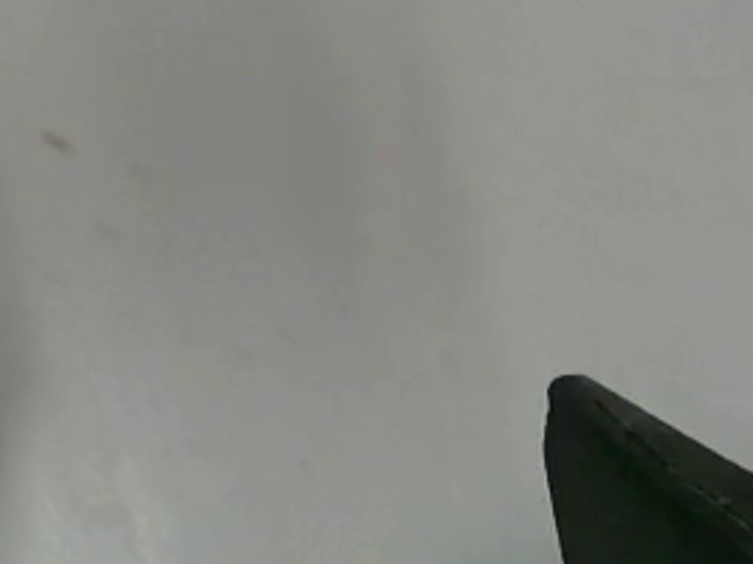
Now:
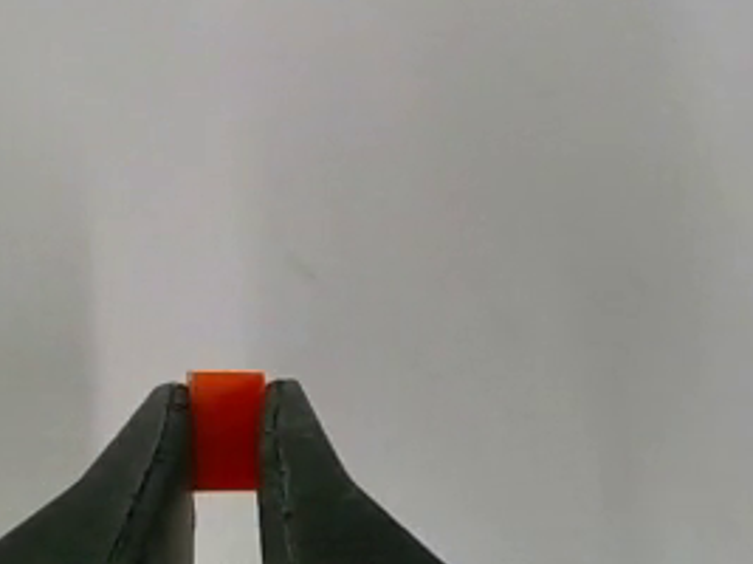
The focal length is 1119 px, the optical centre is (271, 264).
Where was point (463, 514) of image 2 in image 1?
[214, 86]
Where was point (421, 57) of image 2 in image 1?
out of view
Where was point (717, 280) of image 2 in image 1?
out of view
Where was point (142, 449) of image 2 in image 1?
on the gripper
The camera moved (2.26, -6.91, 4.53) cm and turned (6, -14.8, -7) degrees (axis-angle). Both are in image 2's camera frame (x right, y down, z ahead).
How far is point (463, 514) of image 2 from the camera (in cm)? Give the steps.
Match in image 1: (214, 86)
Lens distortion: small
With the camera's turn undone = (214, 86) rotated by (-6, 14.8, 7) degrees = (520, 215)
Disparity in y = 215 - 514 = -299 px
Pixels from centre = 215 - 264 = -49 px
Depth = (focal length * move down - pixels from centre * move ahead) / disparity = (1119 * (-6.91) - (-49) * 4.53) / (-299) = (-7732.29 - (-221.97)) / (-299) = -7510.32 / (-299) = 25.1 cm
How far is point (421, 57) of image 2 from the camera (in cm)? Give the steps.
Match in image 1: out of view, so can't triangulate
Depth ≈ 26.4 cm
